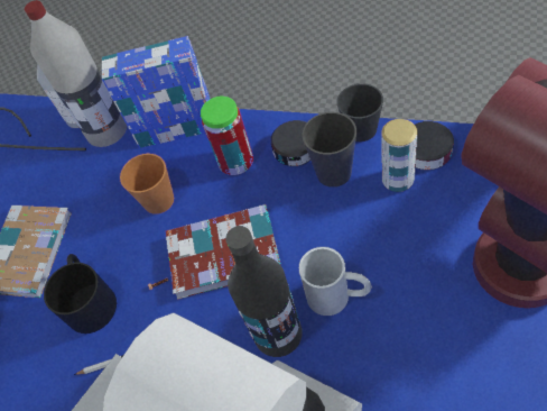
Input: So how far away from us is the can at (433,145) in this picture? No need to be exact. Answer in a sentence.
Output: Relative to the camera, the can at (433,145) sits at a depth of 1040 mm.
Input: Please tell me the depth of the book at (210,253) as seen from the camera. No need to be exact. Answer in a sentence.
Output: The book at (210,253) sits 1007 mm from the camera.
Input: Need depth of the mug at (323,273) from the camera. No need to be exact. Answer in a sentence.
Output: From the viewpoint of this photo, the mug at (323,273) is 958 mm away.
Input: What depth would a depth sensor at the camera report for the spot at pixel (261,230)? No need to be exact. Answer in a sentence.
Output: As far as I can tell, the spot at pixel (261,230) is 1015 mm from the camera.
